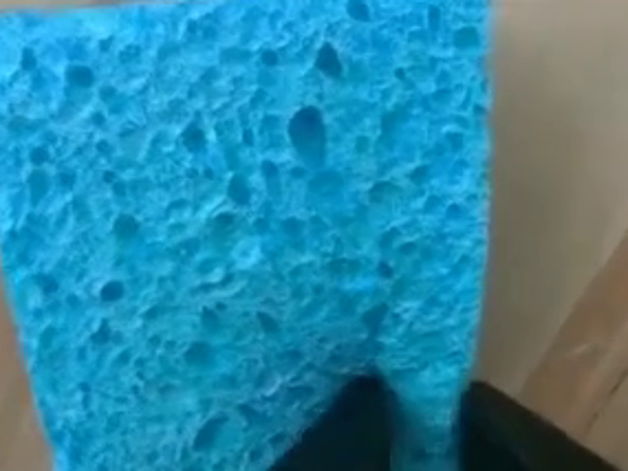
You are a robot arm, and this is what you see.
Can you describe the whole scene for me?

A bright blue sponge fills most of the view, seen close up. Dark, blurry gripper tips reach in at the bottom, and there is a tan and brown surface behind it.

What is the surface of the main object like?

It is rough and porous, dotted with many small holes and a few larger ones.

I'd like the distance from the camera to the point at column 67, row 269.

Looks like 85 mm.

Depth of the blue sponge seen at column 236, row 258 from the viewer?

Depth: 85 mm.

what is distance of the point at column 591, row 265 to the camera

I'd estimate 100 mm.

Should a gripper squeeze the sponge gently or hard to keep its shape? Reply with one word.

Gently

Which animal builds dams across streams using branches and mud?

A beaver

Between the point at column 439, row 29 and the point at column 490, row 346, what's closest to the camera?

Going with the point at column 439, row 29.

